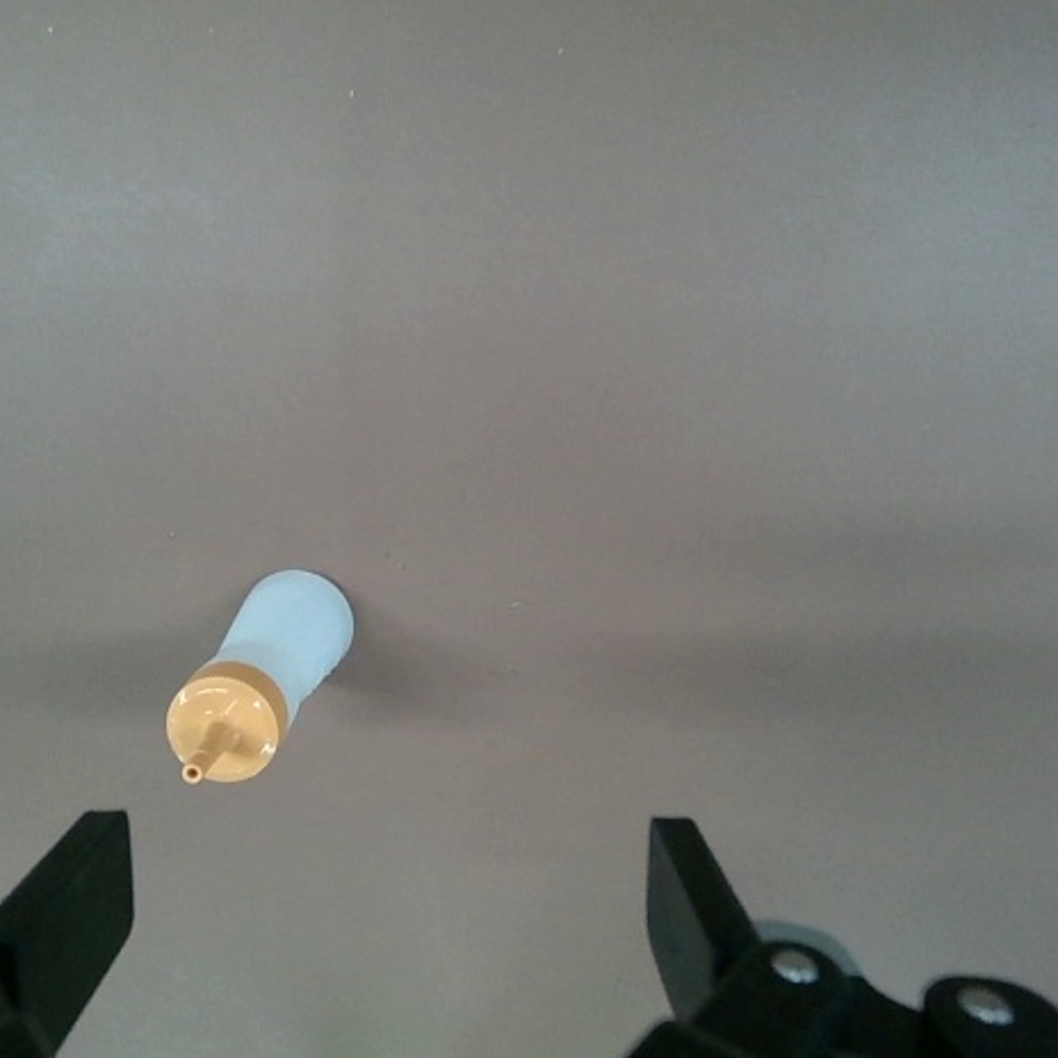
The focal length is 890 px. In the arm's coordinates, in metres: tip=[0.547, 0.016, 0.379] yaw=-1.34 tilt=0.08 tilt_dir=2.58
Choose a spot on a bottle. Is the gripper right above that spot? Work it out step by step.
Bottle: at (270, 680)
Going straight down, the gripper lands at: (467, 504)
Gap right in the picture ≈ -0.088 m
Gap up in the picture ≈ -0.061 m
Picture right, in the arm's axes = (cos(yaw), sin(yaw)) = (cos(-1.34), sin(-1.34)) = (0.229, -0.973)
Picture up, in the arm's axes = (-sin(yaw), cos(yaw)) = (0.973, 0.229)
Move = gap right * picture right + gap up * picture up = -0.088 * (0.229, -0.973) + (-0.061) * (0.973, 0.229) = (-0.080, 0.072) m
Goal = tip + move = (0.547, 0.016) + (-0.080, 0.072) = (0.467, 0.088) m
Length of the move = sqrt((-0.080)^2 + 0.072^2) = 0.108 m
Lined up (within 0.02 m)? 0.108 >= 0.02, so no
